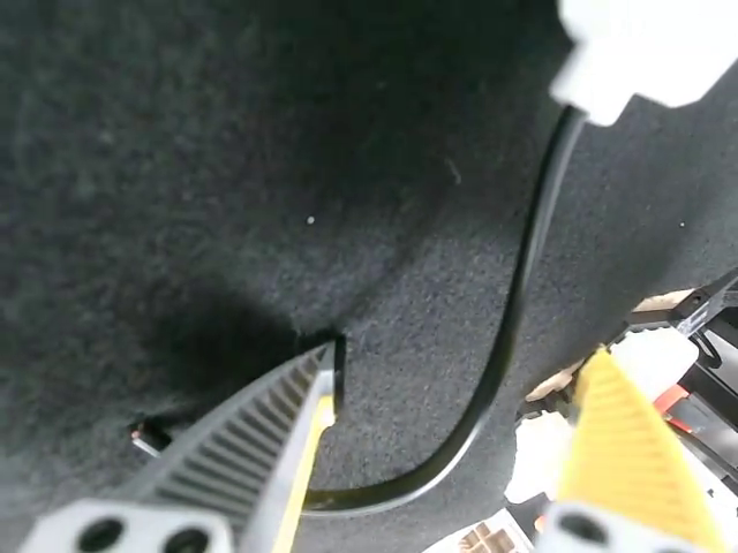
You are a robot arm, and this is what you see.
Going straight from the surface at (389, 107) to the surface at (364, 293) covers 5 cm.
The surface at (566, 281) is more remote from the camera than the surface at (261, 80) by 9 cm.
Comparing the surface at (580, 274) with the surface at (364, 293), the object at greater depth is the surface at (580, 274).
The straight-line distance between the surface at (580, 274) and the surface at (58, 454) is 16 cm.
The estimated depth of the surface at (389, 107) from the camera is 10 cm.
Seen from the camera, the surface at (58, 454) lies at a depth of 11 cm.
